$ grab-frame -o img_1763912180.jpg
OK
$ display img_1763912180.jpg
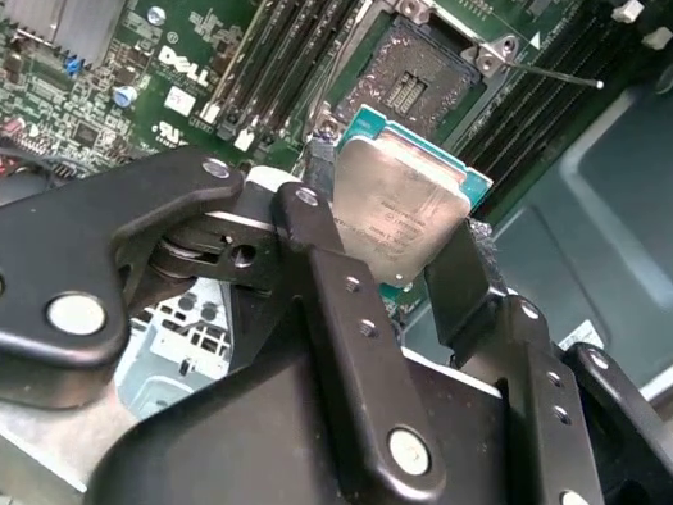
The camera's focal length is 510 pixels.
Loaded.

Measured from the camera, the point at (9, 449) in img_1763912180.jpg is 2 in away.
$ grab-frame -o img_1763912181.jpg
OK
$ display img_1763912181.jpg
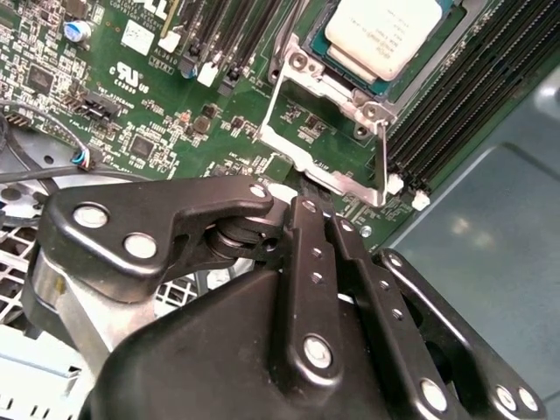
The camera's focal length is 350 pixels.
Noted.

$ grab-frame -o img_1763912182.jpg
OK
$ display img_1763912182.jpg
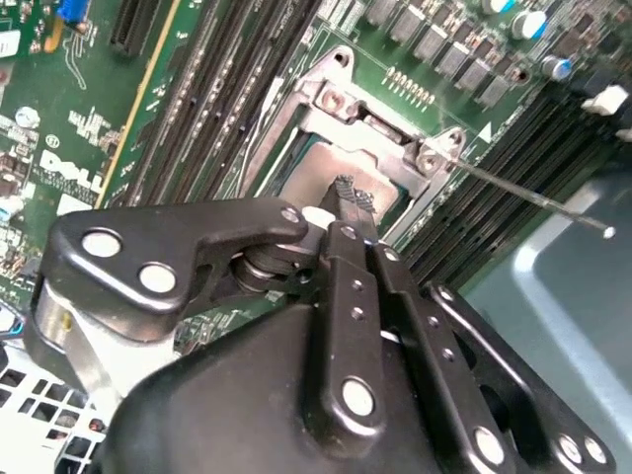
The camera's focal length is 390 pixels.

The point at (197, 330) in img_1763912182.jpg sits 8 in from the camera.
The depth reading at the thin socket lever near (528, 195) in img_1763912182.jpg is 5 in.
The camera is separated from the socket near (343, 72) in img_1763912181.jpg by 7 in.
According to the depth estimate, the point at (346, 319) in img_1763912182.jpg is 3 in from the camera.
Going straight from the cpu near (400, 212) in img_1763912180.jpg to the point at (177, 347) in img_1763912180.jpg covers 6 in.
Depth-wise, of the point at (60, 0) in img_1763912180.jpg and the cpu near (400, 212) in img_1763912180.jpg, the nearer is the cpu near (400, 212) in img_1763912180.jpg.
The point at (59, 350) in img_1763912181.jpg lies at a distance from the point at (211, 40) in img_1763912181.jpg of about 7 in.
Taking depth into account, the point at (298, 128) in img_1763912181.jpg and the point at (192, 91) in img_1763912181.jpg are 2 in apart.
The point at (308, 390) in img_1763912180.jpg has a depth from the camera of 3 in.
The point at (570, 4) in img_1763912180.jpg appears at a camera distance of 9 in.
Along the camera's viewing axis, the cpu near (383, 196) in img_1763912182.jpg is 6 in out.
